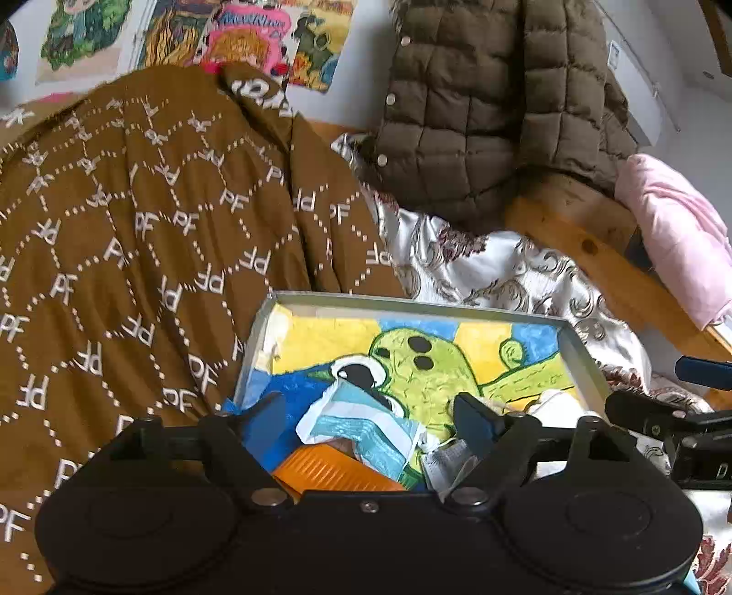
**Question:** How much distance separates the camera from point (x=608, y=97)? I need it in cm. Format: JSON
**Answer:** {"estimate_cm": 51.2}

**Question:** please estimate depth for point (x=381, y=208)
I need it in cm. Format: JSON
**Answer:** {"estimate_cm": 54.1}

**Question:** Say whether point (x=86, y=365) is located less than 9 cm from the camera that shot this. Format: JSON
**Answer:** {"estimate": false}

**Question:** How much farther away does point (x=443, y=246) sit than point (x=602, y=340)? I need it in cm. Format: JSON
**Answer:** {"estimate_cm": 19.0}

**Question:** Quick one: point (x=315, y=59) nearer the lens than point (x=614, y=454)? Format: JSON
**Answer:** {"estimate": false}

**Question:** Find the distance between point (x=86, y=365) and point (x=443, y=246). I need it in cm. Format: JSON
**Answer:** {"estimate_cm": 54.5}

